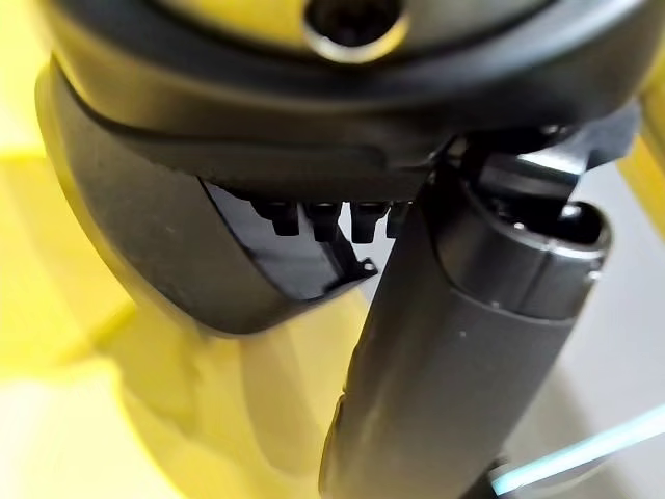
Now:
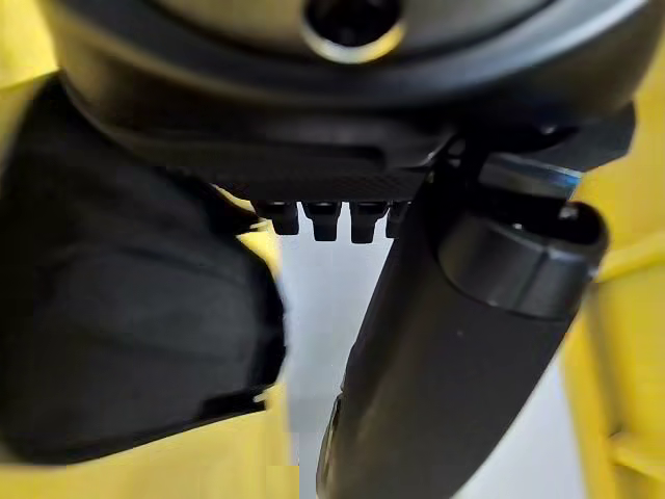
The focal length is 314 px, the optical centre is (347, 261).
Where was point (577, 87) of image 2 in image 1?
on the gripper
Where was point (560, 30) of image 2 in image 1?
on the gripper
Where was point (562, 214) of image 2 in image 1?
on the gripper
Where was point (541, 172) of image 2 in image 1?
on the gripper
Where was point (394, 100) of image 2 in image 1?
on the gripper
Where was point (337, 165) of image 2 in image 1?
on the gripper
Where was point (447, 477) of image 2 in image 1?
on the gripper
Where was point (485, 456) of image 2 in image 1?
on the gripper
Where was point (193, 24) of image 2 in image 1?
on the gripper
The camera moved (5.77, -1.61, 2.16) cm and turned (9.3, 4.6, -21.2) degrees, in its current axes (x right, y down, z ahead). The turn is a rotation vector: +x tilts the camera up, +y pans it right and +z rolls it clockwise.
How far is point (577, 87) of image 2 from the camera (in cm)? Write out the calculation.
Same point in image 1: it moves with the camera, so can't triangulate
Depth by eye: about 4.4 cm
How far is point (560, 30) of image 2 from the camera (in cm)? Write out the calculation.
Same point in image 1: it moves with the camera, so can't triangulate
Depth by eye: about 3.9 cm
